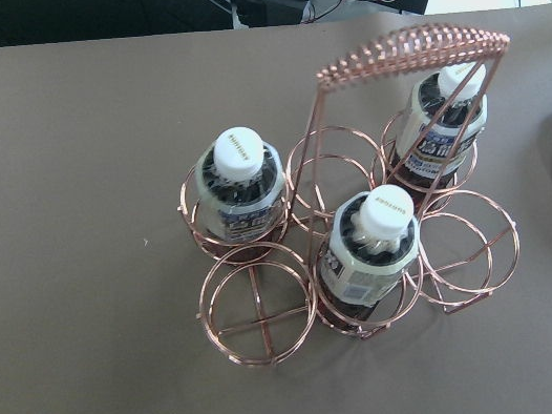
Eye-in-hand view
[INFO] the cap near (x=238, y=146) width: 3.0 cm.
